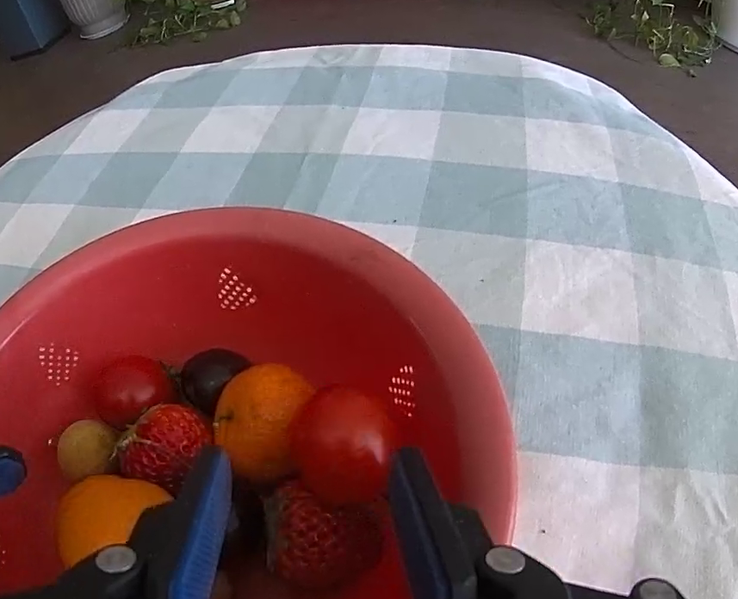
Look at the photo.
How far away does the tablecloth @ (607,265) sit from the point where this was shot? Use millimetres. About 231 mm
Depth of the red tomato @ (342,443) from the viewer? Use millimetres. About 145 mm
Answer this for the image: the strawberry @ (319,536) closer to the camera than the point at (316,102)? Yes
Estimate the camera's range to the point at (492,230). Use millimetres. About 250 mm
depth of the point at (385,219)
Use millimetres. About 262 mm
ok so the point at (387,283) and the point at (358,52), which one is further away from the camera in this shot The point at (358,52)
Could you tell me how far apart the tablecloth @ (607,265) and the strawberry @ (319,536) really are? Use millimetres. About 177 mm
